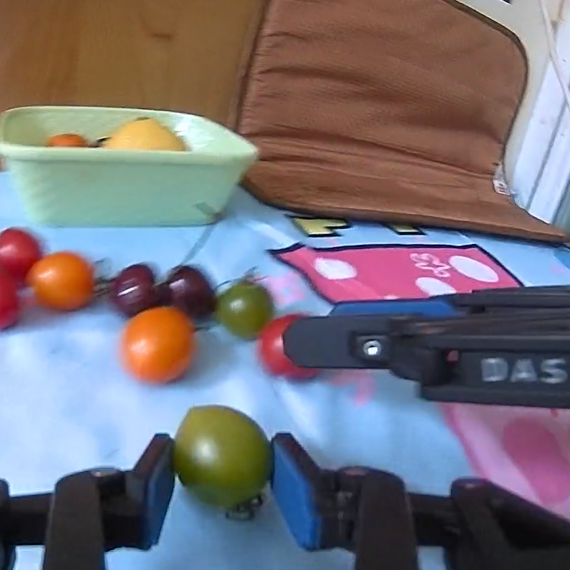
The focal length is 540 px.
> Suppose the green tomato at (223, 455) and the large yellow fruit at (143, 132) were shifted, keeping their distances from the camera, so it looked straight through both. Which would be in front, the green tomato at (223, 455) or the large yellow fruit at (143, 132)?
the green tomato
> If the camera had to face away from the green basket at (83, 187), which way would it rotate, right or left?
right
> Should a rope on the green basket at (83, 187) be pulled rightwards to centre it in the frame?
yes
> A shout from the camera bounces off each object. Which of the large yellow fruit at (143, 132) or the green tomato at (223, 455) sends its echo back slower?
the large yellow fruit
